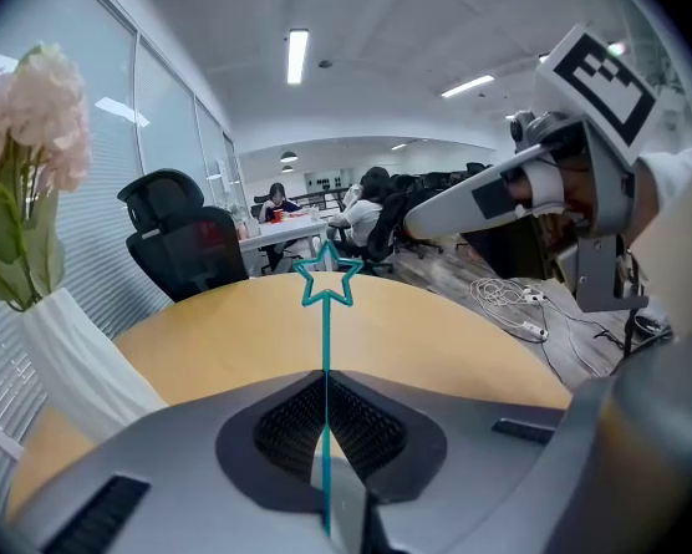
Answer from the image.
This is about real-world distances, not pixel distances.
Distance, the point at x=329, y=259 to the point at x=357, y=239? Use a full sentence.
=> Taking depth into account, the point at x=329, y=259 and the point at x=357, y=239 are 0.34 meters apart.
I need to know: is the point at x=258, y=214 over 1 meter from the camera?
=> yes
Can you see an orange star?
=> no
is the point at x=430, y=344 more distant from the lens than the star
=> no
